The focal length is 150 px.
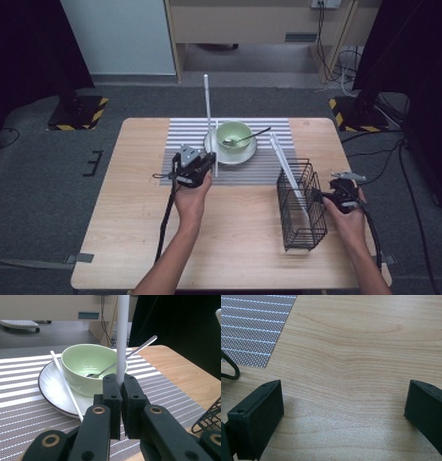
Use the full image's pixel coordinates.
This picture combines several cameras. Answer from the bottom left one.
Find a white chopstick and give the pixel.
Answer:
(123, 326)

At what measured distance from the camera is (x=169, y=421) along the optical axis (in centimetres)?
6.5

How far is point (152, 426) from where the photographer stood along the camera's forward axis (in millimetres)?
64

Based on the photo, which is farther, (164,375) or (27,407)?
(164,375)

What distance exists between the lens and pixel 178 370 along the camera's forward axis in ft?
1.510

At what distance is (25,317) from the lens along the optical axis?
1177mm

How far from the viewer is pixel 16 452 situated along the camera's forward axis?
19.0cm

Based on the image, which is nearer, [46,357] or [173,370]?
[46,357]

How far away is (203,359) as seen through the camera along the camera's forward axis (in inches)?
42.07

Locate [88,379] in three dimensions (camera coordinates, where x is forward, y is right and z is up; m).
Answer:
(0.225, -0.033, -0.002)

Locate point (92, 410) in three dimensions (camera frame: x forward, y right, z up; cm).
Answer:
(7.1, -0.8, -1.6)

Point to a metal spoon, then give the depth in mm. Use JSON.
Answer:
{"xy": [141, 347], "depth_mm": 290}

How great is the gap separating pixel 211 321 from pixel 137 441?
1061 mm

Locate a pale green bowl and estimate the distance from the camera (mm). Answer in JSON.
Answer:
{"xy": [92, 366], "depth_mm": 326}

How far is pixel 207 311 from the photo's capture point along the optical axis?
0.997 m

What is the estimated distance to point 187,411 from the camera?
32.4 cm

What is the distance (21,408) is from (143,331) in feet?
4.513

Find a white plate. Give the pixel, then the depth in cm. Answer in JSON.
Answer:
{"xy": [49, 388], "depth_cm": 27.2}

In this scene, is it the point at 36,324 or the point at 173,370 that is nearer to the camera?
the point at 173,370

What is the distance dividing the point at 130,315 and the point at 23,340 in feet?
3.797

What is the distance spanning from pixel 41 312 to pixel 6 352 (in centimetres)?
49.8
